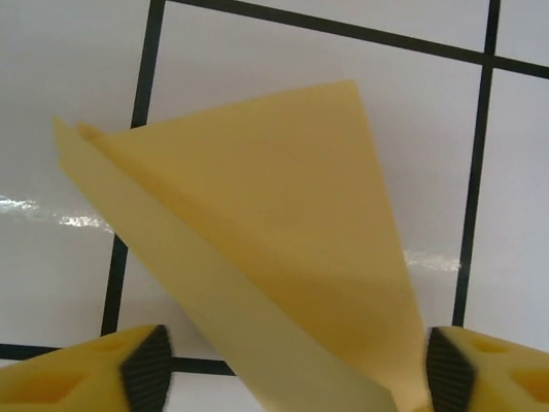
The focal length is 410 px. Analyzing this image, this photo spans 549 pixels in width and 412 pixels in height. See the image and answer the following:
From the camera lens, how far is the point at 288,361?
10.7 cm

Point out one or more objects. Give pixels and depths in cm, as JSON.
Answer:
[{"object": "creased yellow wedge", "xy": [274, 213], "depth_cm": 11.4}]

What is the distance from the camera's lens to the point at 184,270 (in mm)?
109

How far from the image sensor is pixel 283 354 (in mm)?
107

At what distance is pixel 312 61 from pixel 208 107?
0.033 meters

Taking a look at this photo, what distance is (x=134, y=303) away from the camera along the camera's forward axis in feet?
0.364

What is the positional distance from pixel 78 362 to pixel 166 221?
0.141 ft

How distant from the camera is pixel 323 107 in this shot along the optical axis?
0.380 feet

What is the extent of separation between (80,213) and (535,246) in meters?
0.135

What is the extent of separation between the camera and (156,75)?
0.364ft

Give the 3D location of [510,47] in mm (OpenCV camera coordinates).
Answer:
(74, -50, 123)

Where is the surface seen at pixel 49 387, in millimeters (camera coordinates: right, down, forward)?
(-40, 32, 74)

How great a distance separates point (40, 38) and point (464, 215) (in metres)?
0.129

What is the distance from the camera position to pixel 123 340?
84mm

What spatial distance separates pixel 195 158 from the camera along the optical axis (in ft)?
0.366
